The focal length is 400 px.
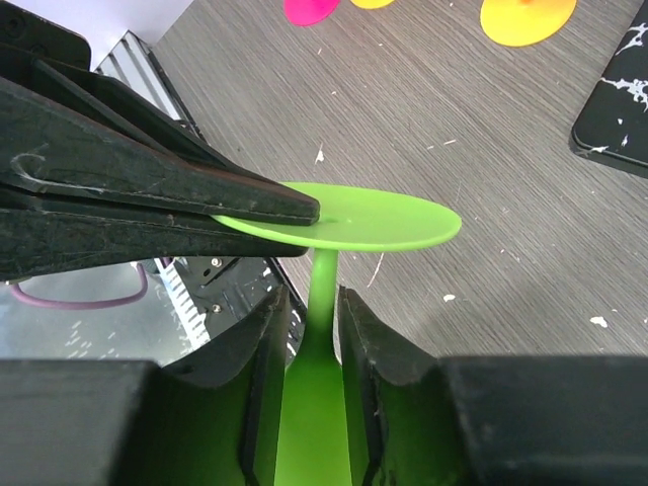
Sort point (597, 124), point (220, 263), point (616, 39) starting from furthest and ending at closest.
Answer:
point (220, 263) → point (616, 39) → point (597, 124)

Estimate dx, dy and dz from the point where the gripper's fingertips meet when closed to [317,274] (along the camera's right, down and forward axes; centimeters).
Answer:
(0.2, -1.0, -2.8)

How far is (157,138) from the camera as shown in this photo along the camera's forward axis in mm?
120

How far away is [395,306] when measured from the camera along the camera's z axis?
1.162 feet

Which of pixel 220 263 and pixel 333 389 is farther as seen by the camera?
pixel 220 263

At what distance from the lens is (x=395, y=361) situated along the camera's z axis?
0.078 metres

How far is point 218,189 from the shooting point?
0.091 metres

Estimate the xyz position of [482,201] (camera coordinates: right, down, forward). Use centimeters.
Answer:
(13.9, -3.9, 33.6)

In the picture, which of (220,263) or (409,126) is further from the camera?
(220,263)

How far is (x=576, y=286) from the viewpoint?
297 mm

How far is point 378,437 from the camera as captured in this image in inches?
2.50

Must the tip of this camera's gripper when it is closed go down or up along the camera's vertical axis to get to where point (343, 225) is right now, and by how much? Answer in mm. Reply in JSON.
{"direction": "up", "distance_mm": 24}

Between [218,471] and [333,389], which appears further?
[333,389]

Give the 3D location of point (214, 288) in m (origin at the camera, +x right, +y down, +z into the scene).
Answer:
(-0.115, 0.045, 0.437)

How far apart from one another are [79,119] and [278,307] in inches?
2.79

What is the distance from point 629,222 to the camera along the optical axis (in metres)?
0.289

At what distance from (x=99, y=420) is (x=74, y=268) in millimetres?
60

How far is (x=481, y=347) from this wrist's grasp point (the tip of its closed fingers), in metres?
0.225

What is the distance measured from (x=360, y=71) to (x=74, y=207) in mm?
382

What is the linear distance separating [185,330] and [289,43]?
0.347 meters

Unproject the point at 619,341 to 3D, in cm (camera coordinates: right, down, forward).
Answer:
(21.5, 6.7, 28.1)

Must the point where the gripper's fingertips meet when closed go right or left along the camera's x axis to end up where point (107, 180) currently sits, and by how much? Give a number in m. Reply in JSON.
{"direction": "left", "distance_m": 0.039}

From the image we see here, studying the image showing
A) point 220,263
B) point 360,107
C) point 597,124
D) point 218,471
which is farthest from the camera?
point 220,263

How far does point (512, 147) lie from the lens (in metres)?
0.332

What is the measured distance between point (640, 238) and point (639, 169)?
0.049 m

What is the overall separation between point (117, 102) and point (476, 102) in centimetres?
31.8

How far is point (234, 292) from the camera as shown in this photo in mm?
428
